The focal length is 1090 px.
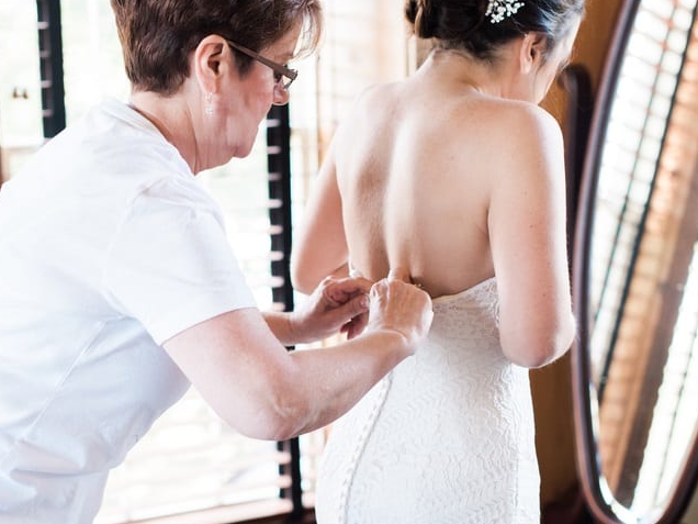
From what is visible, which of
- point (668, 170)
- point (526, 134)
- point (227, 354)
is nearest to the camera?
point (227, 354)

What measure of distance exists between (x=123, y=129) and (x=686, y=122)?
5.24 ft

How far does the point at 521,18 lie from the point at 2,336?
77 cm

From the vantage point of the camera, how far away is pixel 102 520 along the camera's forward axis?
2.70 meters

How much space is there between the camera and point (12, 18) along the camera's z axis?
244 cm

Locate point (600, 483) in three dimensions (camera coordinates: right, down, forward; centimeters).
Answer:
(58, 51, 253)

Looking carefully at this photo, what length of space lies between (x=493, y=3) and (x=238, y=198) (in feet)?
4.68

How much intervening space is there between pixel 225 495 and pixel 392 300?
167cm

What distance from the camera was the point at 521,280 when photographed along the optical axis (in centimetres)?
135

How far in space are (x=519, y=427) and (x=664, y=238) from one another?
1.09 m

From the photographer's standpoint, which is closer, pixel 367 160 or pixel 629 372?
pixel 367 160

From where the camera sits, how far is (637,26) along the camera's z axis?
250 centimetres

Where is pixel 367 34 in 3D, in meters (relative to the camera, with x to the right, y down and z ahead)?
(0.05, -0.57, 2.75)

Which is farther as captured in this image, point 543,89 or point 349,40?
point 349,40

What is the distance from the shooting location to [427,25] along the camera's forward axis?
1.49 metres

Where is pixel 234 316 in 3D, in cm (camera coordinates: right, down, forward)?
(-11, 5, 104)

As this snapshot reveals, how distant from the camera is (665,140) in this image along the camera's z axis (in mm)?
2432

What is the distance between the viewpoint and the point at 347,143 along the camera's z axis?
1.58 metres

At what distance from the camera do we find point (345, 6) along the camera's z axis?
274 centimetres

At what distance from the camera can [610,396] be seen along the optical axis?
2.54 metres

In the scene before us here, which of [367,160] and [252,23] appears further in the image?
[367,160]

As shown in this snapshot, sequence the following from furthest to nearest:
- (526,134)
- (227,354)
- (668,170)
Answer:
(668,170)
(526,134)
(227,354)

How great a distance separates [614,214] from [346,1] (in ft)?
2.78
